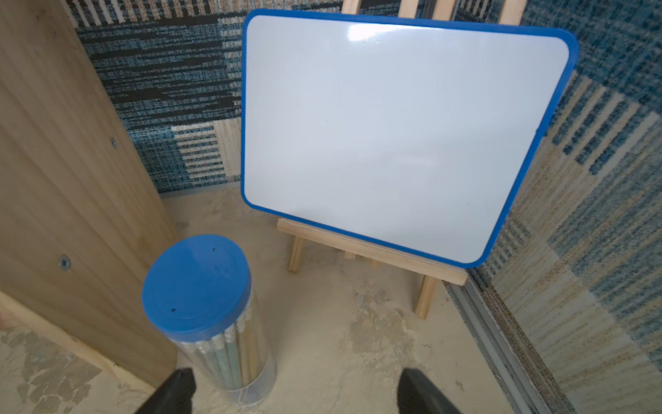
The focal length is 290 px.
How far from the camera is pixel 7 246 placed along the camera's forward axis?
0.415ft

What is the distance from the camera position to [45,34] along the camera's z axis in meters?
0.176

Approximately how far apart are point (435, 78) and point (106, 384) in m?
0.471

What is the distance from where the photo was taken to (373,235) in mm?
353

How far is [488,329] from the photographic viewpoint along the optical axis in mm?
396

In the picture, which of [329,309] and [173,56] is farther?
[173,56]

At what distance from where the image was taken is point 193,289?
0.546 feet

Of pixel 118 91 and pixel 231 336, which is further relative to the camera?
pixel 118 91

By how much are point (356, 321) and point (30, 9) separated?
40.0 cm

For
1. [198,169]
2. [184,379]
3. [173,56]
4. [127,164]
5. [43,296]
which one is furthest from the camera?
[198,169]

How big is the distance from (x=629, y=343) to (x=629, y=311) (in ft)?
0.094

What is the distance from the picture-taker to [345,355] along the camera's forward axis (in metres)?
0.345

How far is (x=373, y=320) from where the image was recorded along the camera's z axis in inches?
14.87

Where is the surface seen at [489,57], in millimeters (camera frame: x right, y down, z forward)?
(132, -117, 270)

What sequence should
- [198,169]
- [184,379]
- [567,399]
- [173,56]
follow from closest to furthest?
[184,379], [567,399], [173,56], [198,169]

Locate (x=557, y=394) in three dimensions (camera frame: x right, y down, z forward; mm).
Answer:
(262, 207, 362)

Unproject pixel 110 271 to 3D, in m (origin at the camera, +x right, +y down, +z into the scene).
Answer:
(-0.181, 0.050, 0.213)

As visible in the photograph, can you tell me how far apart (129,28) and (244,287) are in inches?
16.14

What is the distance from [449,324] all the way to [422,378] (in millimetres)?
335

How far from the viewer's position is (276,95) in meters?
0.323

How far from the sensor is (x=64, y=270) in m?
0.163

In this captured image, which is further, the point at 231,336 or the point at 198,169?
the point at 198,169

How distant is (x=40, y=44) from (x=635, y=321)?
0.502 meters
